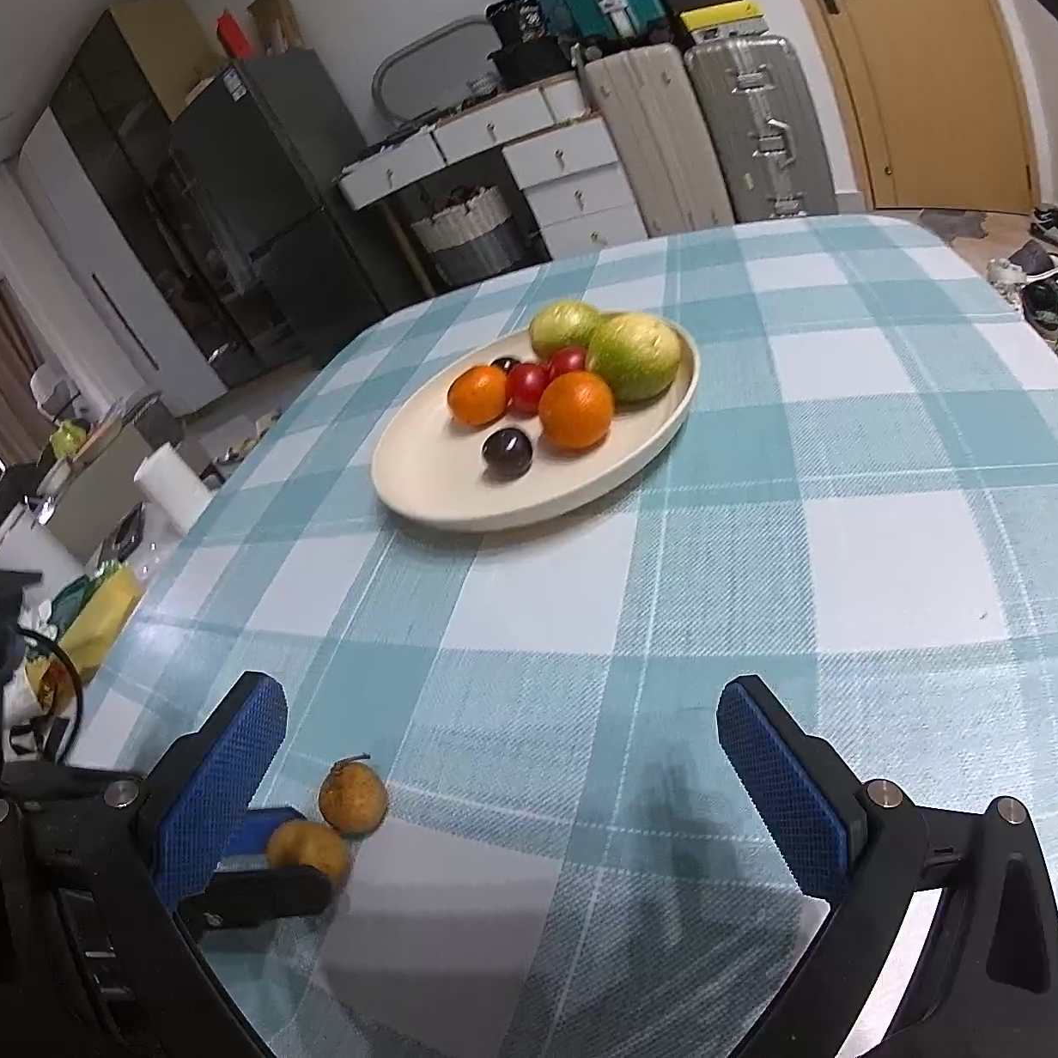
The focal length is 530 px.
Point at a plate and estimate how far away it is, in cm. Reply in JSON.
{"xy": [432, 478], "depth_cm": 31.7}
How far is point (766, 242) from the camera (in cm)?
42.1
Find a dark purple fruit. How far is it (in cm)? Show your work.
Location: (508, 451)
Endpoints: (497, 430), (521, 476)
Size in pixels = sqrt((521 - 497)^2 + (476 - 430)^2) = 52 px
Physical size: about 2.8 cm
Depth = focal length * physical size / size in pixels = 530 * 2.8 / 52 = 28.5 cm
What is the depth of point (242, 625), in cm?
30.6
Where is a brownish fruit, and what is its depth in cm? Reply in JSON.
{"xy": [350, 792], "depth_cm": 16.3}
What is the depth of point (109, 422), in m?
1.105
